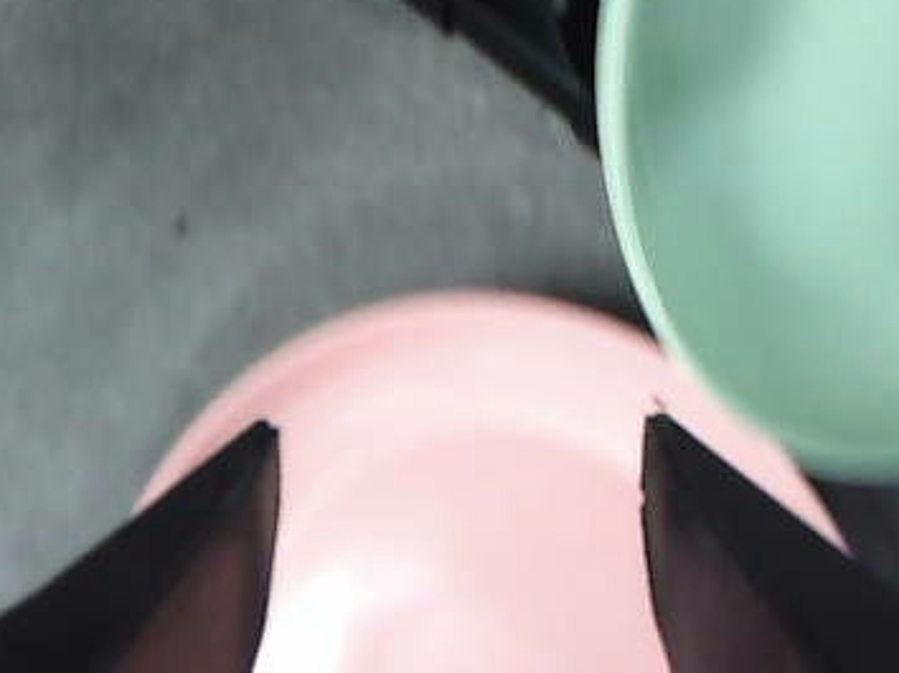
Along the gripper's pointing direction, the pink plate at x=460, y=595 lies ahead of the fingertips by 15 cm.
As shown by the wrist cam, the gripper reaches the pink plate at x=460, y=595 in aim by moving down.
